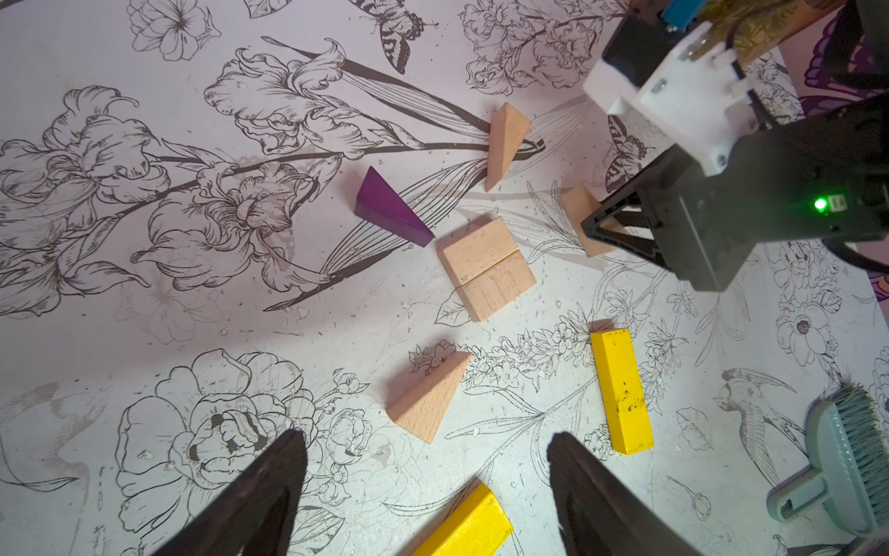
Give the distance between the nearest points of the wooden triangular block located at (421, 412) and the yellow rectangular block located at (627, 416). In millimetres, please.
122 mm.

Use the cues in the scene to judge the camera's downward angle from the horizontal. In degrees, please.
68 degrees.

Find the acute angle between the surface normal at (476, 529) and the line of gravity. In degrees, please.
1 degree.

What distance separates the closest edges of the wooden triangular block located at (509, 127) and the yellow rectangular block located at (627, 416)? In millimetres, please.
145 mm.

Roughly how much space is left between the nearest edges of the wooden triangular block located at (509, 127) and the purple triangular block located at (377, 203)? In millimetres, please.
74 mm.

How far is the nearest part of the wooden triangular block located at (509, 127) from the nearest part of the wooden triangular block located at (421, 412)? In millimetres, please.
130 mm.

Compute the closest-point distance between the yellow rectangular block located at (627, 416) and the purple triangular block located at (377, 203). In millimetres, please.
161 mm.

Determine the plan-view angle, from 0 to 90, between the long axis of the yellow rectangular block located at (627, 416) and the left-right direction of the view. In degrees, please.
81 degrees.

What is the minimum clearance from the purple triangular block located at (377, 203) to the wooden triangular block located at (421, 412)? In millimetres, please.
76 mm.

